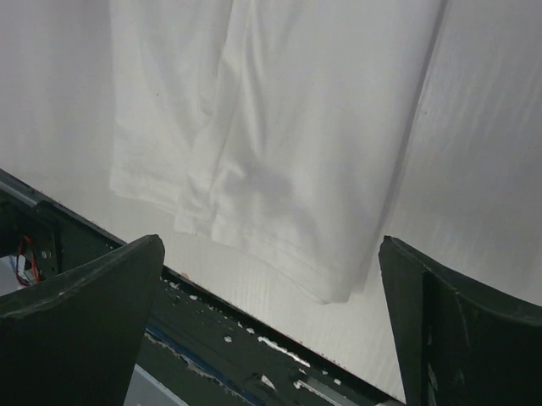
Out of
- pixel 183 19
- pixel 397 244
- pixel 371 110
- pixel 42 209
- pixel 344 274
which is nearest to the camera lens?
pixel 397 244

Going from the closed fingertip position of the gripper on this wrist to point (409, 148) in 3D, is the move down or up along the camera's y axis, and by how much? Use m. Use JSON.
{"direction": "up", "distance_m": 0.043}

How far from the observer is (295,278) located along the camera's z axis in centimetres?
21.5

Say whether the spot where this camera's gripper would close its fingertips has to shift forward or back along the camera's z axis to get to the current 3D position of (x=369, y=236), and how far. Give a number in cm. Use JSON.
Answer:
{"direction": "forward", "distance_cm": 4.0}

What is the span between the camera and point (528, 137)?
0.457 ft

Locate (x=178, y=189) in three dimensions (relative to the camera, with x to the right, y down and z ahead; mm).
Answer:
(-67, -10, 267)

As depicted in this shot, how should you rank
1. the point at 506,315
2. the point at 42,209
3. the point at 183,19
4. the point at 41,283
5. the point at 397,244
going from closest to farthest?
the point at 506,315 < the point at 41,283 < the point at 397,244 < the point at 183,19 < the point at 42,209

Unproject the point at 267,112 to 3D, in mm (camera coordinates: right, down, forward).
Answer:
(-2, -51, 207)

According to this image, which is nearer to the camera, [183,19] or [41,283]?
[41,283]

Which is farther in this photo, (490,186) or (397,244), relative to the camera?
(490,186)

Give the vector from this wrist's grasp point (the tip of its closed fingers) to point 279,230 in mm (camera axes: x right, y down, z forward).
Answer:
(7, 0, 72)

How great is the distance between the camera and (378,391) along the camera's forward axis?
8.35 inches

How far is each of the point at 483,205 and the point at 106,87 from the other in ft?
0.915

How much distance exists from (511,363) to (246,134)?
18.2 cm

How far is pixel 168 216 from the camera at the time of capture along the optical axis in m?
0.287

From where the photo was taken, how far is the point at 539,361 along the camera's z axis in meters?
0.053

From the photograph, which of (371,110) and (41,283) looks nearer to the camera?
(41,283)

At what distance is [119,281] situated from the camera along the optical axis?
4.46 inches

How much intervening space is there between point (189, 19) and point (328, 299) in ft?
0.616

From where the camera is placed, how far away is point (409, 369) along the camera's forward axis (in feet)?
0.360

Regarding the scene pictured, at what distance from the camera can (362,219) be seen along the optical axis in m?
0.190

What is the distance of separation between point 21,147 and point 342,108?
39.2 centimetres

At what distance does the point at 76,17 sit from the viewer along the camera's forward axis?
292 millimetres

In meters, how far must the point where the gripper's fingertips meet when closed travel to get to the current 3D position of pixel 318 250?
0.065

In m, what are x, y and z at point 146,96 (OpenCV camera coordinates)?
(-0.090, -0.078, 0.265)

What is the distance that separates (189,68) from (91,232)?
0.215 m
